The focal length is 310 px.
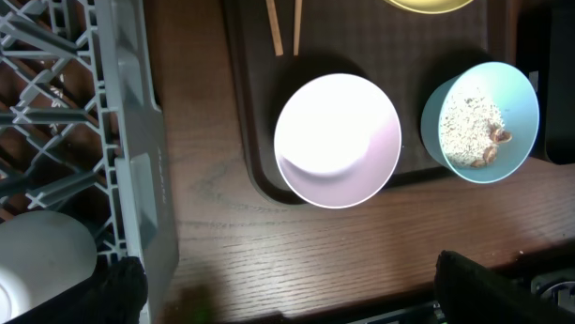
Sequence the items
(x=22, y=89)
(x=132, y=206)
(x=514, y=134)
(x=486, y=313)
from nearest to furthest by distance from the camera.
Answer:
1. (x=486, y=313)
2. (x=132, y=206)
3. (x=22, y=89)
4. (x=514, y=134)

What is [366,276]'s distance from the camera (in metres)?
0.351

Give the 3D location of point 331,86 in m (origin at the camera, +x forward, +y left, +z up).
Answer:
(0.279, -0.040, 0.068)

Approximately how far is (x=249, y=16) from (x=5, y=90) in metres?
0.218

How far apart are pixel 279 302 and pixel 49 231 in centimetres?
22.7

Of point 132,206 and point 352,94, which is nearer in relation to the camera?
point 132,206

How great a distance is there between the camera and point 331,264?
340mm

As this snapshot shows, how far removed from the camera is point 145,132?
227 millimetres

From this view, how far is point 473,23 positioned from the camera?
0.334 metres

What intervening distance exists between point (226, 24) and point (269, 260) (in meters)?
0.239

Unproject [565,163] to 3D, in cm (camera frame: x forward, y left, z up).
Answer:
(34.7, -31.7, -0.2)

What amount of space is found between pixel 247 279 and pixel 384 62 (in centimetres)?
27.0

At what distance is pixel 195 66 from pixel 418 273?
0.341 meters

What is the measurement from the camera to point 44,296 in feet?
0.581

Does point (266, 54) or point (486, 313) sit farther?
point (266, 54)

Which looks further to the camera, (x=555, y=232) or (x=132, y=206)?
(x=555, y=232)

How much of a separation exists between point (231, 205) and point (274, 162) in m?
0.061

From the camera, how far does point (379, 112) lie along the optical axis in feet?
0.936

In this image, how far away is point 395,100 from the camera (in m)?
0.327

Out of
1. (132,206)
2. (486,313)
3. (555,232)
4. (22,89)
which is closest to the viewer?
(486,313)

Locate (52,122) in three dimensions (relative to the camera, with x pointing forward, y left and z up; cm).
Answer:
(20.7, 16.3, 2.7)

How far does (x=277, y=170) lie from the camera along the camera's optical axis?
312 millimetres

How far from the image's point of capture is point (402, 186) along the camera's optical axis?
0.343 metres
